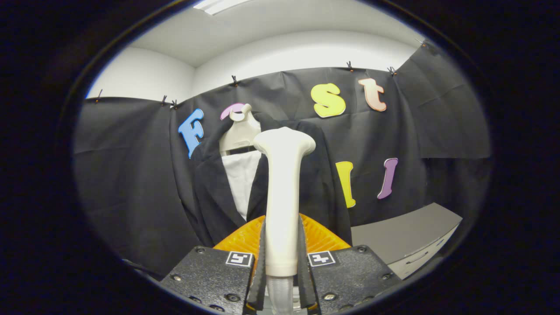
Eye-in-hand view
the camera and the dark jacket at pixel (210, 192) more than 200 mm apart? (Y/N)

Y

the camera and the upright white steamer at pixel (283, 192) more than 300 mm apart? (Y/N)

N

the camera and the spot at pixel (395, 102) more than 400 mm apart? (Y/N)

Y

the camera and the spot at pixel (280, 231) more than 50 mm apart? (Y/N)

Y

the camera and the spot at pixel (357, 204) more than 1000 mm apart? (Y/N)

N

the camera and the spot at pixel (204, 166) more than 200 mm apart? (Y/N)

Y

